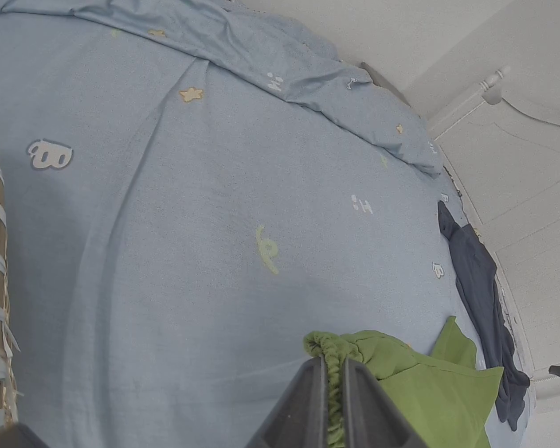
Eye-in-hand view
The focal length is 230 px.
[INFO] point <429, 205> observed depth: 54.2 cm
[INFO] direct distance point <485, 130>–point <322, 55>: 85.8 cm
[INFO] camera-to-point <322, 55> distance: 50.7 cm
